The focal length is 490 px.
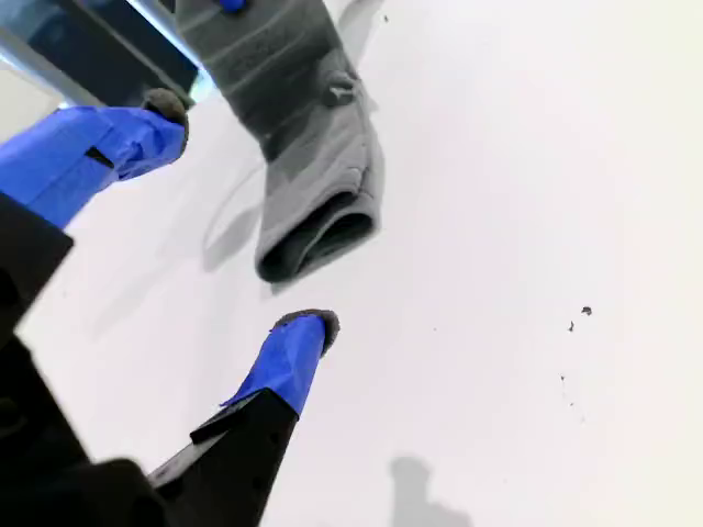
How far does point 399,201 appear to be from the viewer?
25.5 centimetres

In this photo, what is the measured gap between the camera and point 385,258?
0.789 ft

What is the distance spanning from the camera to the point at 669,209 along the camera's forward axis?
6.99 inches

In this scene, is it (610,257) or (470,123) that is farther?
(470,123)

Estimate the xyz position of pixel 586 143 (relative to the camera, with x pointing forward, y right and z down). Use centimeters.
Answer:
(21.0, 9.7, -5.1)

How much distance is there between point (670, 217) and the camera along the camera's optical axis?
176 mm

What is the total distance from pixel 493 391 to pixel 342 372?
0.068m

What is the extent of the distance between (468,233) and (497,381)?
2.66 inches

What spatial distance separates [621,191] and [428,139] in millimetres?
105

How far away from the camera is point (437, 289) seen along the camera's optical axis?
215mm

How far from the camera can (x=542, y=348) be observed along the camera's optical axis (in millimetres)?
179

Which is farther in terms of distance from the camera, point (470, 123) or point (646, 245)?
point (470, 123)

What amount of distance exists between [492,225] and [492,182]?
2.4cm

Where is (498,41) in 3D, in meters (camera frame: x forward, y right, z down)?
(0.272, 0.078, -0.121)

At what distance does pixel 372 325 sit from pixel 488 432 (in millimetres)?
70

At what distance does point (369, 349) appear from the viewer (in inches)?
8.62

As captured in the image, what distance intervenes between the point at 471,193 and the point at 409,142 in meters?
0.061

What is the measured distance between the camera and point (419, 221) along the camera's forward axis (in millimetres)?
239

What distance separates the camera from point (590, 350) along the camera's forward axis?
170mm

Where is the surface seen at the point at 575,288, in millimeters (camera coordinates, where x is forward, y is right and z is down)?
(183, 81, 9)
